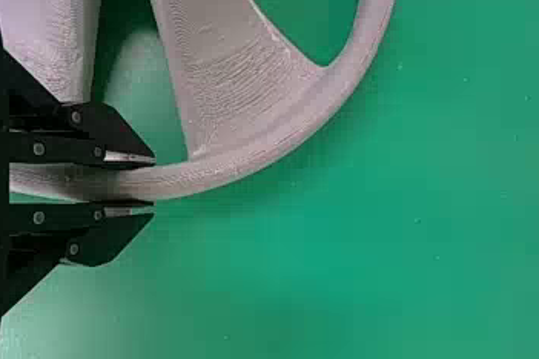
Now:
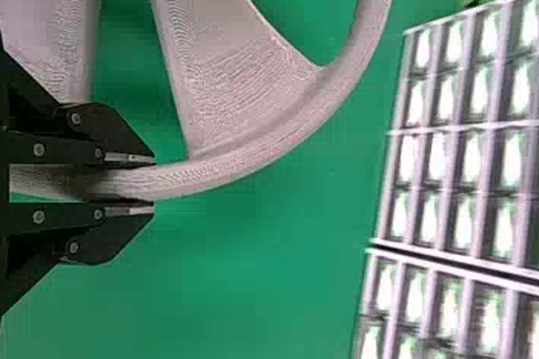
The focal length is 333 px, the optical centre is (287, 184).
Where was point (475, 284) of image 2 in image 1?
out of view
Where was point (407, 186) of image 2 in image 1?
out of view
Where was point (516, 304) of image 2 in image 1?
out of view
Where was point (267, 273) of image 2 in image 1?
[462, 323]
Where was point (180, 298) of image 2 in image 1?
[359, 348]
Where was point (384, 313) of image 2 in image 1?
out of view
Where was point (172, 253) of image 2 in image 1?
[352, 291]
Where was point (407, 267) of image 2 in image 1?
out of view
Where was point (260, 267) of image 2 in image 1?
[453, 315]
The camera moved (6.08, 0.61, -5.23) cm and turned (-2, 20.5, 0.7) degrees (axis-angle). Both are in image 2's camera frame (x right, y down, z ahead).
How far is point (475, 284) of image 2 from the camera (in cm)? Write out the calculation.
Same point in image 1: out of view, so can't triangulate
Estimated depth ≈ 36.1 cm
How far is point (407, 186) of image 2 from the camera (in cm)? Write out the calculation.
Same point in image 1: out of view, so can't triangulate
Estimated depth ≈ 44.7 cm
